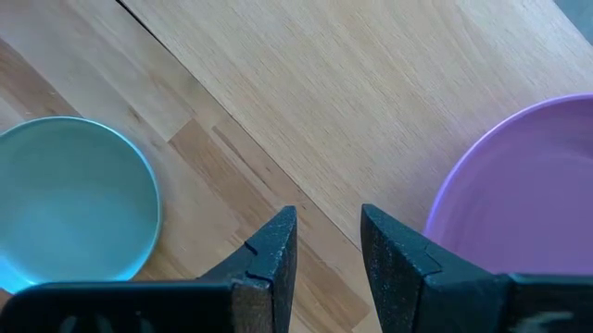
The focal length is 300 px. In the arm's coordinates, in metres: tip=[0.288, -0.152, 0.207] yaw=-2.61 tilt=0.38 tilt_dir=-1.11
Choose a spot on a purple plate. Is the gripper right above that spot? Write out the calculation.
Purple plate: pixel (524, 189)
Going straight down, the gripper lands at: (316, 200)
Error right in the picture ≈ 0.130 m
Error up in the picture ≈ 0.007 m
Picture right, in the arm's axes = (cos(yaw), sin(yaw)) = (cos(-2.61), sin(-2.61)) = (-0.862, -0.507)
Picture up, in the arm's axes = (-sin(yaw), cos(yaw)) = (0.507, -0.862)
Move = error right × picture right + error up × picture up = 0.130 × (-0.862, -0.507) + 0.007 × (0.507, -0.862) = (-0.109, -0.072) m
Goal = tip + move = (0.288, -0.152) + (-0.109, -0.072) = (0.179, -0.224) m
Length of the move = √((-0.109)² + (-0.072)²) = 0.131 m
Lined up (within 0.02 m)? 0.131 ≥ 0.02, so no
